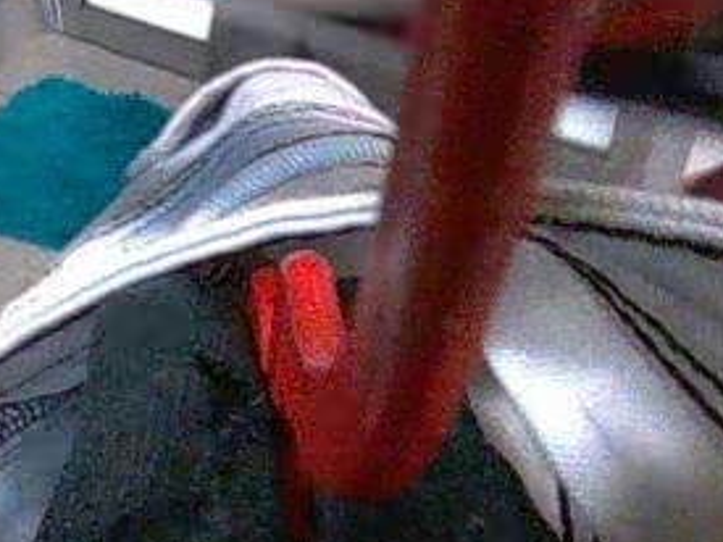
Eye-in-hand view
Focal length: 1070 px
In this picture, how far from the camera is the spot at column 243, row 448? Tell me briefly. About 6.6 cm.
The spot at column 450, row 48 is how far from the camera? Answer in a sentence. I'd estimate 6.4 cm.
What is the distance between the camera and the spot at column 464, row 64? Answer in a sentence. It's 6.4 cm away.
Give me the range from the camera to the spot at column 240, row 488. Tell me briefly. Roughly 6.3 cm.
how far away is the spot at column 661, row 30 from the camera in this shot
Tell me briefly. Estimated at 7.1 cm.
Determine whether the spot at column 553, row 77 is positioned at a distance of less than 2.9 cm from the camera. nope
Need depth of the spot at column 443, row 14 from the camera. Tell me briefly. Looks like 6.4 cm.
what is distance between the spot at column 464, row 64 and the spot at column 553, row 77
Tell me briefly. About 0.5 cm apart.
